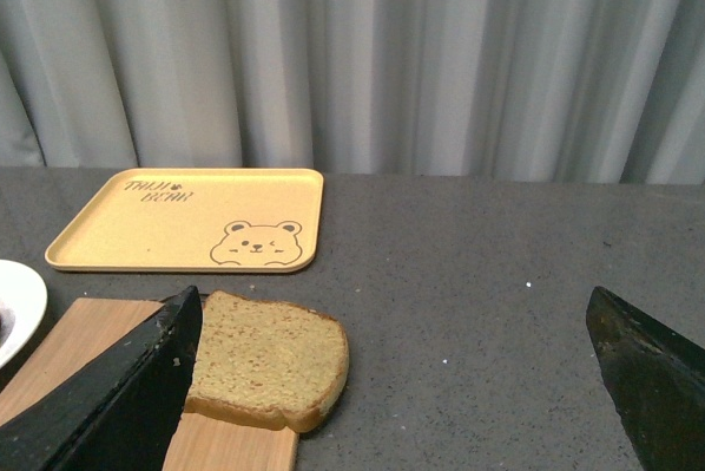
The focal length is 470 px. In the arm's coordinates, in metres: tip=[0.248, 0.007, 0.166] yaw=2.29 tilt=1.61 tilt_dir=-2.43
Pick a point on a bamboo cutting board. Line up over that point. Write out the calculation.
Bamboo cutting board: pixel (208, 444)
Where the gripper would land: below the picture
Offset right in the picture ≈ -0.116 m
Offset up in the picture ≈ 0.136 m
Picture right, in the arm's axes = (cos(yaw), sin(yaw)) = (cos(2.29), sin(2.29)) = (-0.659, 0.752)
Picture up, in the arm's axes = (-sin(yaw), cos(yaw)) = (-0.752, -0.659)
Move = offset right · picture right + offset up · picture up = -0.116 · (-0.659, 0.752) + 0.136 · (-0.752, -0.659) = (-0.026, -0.177) m
Goal = tip + move = (0.248, 0.007) + (-0.026, -0.177) = (0.222, -0.170) m
Distance to move = √((-0.026)² + (-0.177)²) = 0.179 m
Lined up before moving (within 0.02 m)? 0.179 ≥ 0.02, so no
